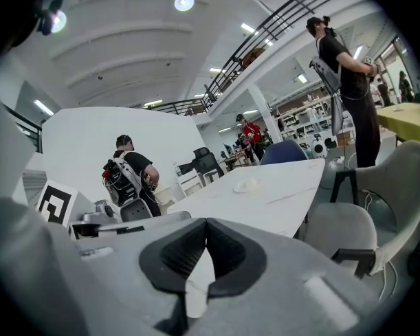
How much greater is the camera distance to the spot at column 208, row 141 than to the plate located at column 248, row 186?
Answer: Approximately 4.84 m.
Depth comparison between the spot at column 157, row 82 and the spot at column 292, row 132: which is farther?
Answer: The spot at column 157, row 82.
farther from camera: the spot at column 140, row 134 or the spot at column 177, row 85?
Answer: The spot at column 177, row 85.
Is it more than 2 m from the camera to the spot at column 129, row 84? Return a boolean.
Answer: True
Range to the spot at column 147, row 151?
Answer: Approximately 1.90 m.
